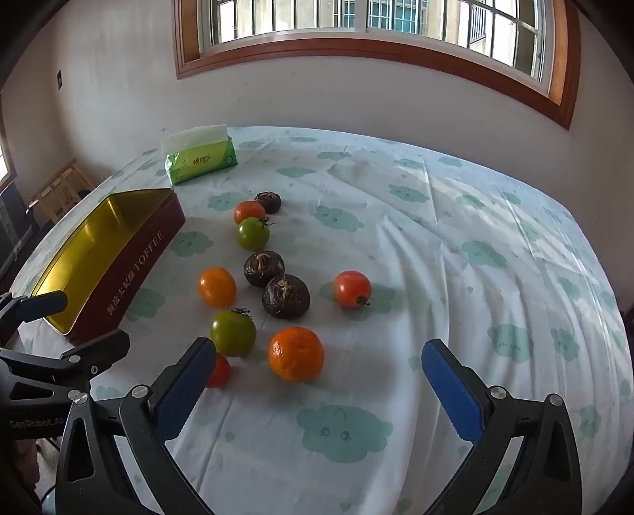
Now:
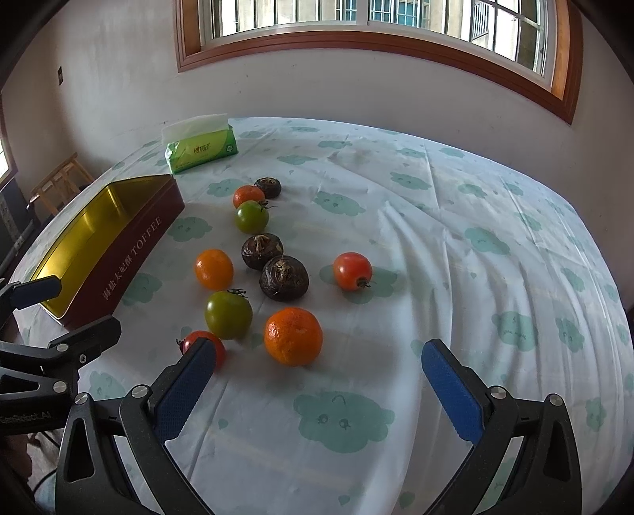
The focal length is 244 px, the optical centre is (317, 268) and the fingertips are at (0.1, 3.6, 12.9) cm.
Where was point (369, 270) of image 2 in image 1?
[368, 288]
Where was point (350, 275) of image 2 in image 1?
[350, 294]
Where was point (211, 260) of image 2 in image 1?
[214, 278]
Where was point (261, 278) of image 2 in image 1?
[263, 296]
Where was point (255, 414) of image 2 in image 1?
[260, 428]
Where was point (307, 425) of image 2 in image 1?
[309, 437]
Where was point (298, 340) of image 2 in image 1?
[301, 359]
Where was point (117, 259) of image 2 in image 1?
[120, 275]
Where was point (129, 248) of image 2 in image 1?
[132, 263]
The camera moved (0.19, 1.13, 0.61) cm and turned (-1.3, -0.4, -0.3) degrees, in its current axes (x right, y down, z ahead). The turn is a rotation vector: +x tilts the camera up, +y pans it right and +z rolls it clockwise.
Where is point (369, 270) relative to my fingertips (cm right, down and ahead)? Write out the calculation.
Same point in image 1: (368, 288)
Lens distortion: small
Corrected for the turn = (368, 288) rotated by (1.3, 0.4, 0.3) degrees = (370, 283)
Parallax in y = 283 - 270 = 13 px
Pixels from centre = 283 - 268 = 15 px
Depth = (focal length · move down - pixels from centre · move ahead) / parallax = (244 · 1.13 - 15 · 0.61) / 13 = (275.72 - 9.15) / 13 = 266.57 / 13 = 20.5 cm
Right of the camera = (x - centre x) · depth / focal length = (369 - 317) · 20.5 / 244 = 4.4 cm
Down from the camera = (y - centre y) · depth / focal length = (270 - 268) · 20.5 / 244 = 0.2 cm
Offset = (right, down, depth) - fingertips = (4.4, 0.2, 20.5) - (0.1, 3.6, 12.9) = (4.3, -3.4, 7.6) cm
Between the fingers? no
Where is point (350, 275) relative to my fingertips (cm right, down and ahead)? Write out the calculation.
Same point in image 1: (350, 294)
Lens distortion: small
Corrected for the turn = (350, 294) rotated by (1.3, 0.4, 0.3) degrees = (352, 289)
Parallax in y = 289 - 275 = 14 px
Pixels from centre = 289 - 268 = 21 px
Depth = (focal length · move down - pixels from centre · move ahead) / parallax = (244 · 1.13 - 21 · 0.61) / 14 = (275.72 - 12.81) / 14 = 262.91 / 14 = 18.8 cm
Right of the camera = (x - centre x) · depth / focal length = (350 - 317) · 18.8 / 244 = 2.5 cm
Down from the camera = (y - centre y) · depth / focal length = (275 - 268) · 18.8 / 244 = 0.5 cm
Offset = (right, down, depth) - fingertips = (2.5, 0.5, 18.8) - (0.1, 3.6, 12.9) = (2.4, -3.1, 5.9) cm
Between the fingers? no
